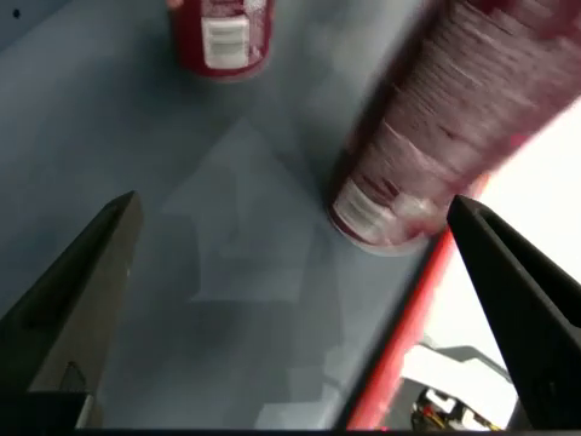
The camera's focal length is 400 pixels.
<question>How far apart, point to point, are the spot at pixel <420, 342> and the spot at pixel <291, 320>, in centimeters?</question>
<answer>Looks like 7.2 centimeters.</answer>
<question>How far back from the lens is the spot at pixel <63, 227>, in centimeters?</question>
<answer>20.7 centimeters or so.</answer>
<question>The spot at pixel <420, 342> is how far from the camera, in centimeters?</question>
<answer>21.4 centimeters, roughly.</answer>
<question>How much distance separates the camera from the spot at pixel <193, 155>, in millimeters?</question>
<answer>Around 235 millimeters.</answer>
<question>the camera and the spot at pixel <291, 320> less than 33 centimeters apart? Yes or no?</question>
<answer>Yes.</answer>
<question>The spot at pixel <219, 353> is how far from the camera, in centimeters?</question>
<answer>Somewhere near 19.1 centimeters.</answer>
